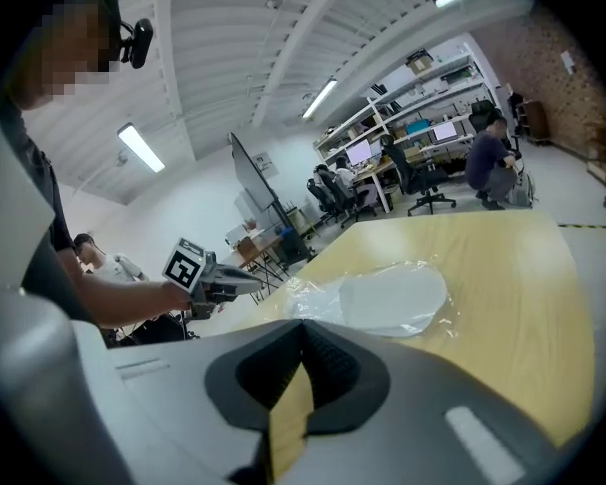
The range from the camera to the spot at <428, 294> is 0.17 m.
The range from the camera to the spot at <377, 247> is 0.37 m.
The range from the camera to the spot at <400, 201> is 2.33 m.
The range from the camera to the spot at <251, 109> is 2.19 m.
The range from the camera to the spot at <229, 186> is 2.71 m.
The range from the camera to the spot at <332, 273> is 0.38 m.
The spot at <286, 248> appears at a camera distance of 2.49 m.
